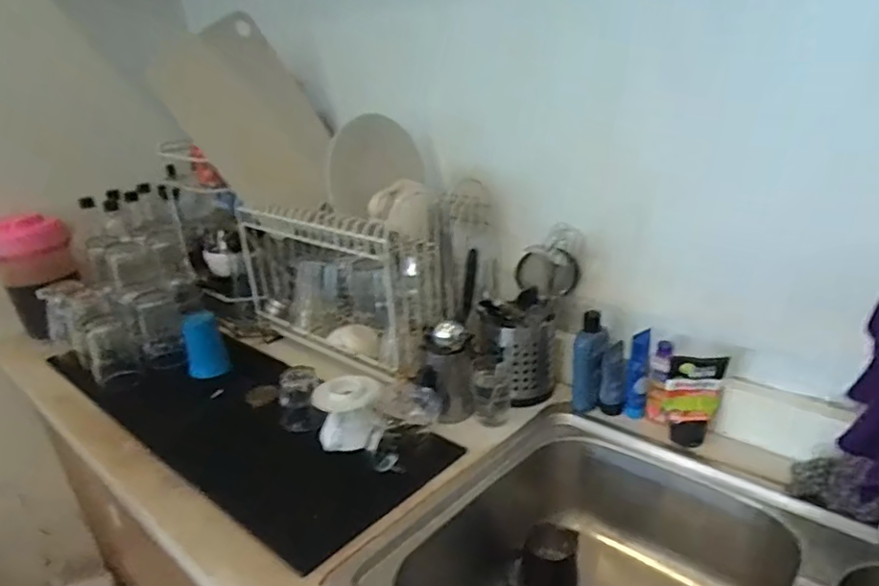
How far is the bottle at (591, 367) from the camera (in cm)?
90.9
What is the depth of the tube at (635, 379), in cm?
87.0
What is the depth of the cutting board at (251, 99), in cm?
109.6
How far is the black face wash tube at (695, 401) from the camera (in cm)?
81.2
